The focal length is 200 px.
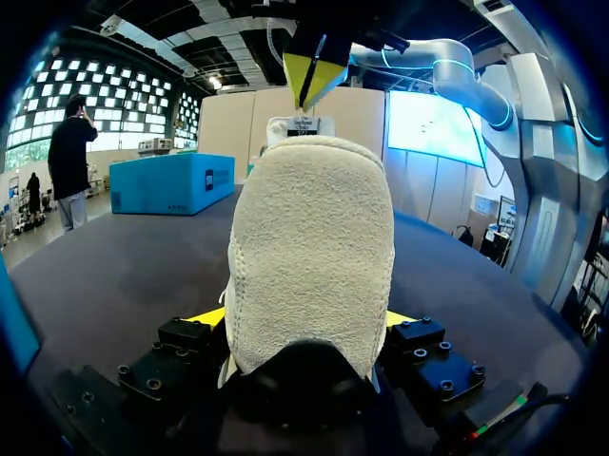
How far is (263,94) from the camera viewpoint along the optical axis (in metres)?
2.062

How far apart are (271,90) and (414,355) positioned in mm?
2714

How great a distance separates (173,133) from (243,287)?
6530 mm

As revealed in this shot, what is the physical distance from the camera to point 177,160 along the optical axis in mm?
358

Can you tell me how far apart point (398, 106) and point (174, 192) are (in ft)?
7.020

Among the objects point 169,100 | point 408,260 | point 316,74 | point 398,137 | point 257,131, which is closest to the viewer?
point 316,74

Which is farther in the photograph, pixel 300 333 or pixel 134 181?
pixel 134 181

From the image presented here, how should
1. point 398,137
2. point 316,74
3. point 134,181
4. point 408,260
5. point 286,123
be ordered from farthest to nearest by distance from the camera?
1. point 398,137
2. point 134,181
3. point 408,260
4. point 286,123
5. point 316,74

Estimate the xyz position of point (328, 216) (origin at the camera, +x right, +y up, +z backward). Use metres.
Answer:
(0.010, 0.006, -0.075)

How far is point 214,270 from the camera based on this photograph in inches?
8.29

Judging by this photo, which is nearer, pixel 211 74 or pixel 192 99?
pixel 211 74

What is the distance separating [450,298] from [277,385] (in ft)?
0.727

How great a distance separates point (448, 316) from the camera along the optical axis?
14.9 centimetres

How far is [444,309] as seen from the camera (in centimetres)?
16.2

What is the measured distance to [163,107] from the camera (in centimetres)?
392.0

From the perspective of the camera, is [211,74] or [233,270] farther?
[211,74]

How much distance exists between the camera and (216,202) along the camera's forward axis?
54.4 centimetres

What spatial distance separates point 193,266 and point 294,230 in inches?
7.46

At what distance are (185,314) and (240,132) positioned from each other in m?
2.621

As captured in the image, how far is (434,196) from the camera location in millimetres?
2147

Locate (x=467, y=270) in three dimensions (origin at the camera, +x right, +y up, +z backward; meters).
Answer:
(0.272, -0.062, -0.245)

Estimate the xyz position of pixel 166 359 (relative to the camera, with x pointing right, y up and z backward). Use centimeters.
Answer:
(-5.3, -5.0, -5.3)

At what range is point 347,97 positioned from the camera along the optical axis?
1869 millimetres
